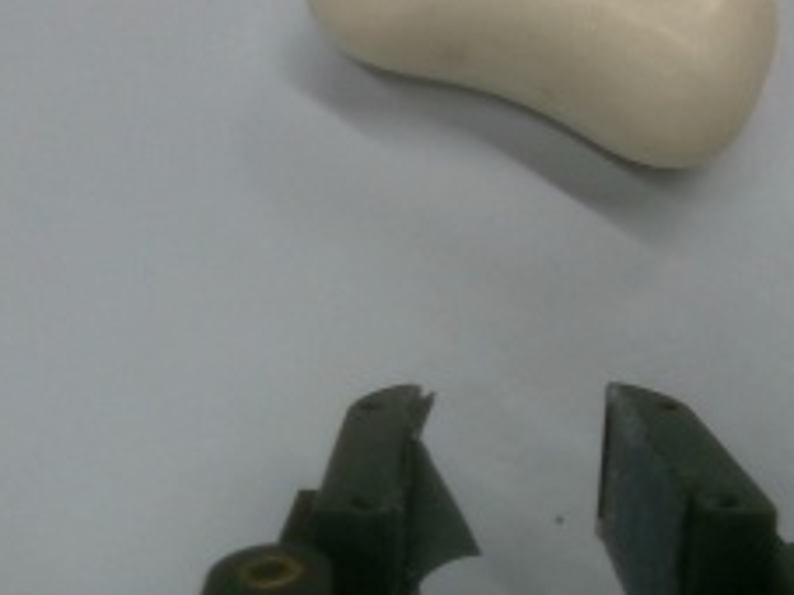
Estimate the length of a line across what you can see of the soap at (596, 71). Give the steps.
Actual size ~ 7.8 cm
Edge pixels: (390, 71), (767, 71)
Apparent size = 767 - 390 = 377 px
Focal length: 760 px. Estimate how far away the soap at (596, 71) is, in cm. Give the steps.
Depth = focal length * actual size / apparent size = 760 * 7.8 / 377 = 15.7 cm
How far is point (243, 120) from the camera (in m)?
0.171
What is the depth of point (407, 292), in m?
0.158
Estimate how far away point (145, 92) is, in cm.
17.3
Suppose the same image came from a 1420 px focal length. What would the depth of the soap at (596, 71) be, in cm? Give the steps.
Depth = focal length * actual size / apparent size = 1420 * 7.8 / 377 = 29.4 cm
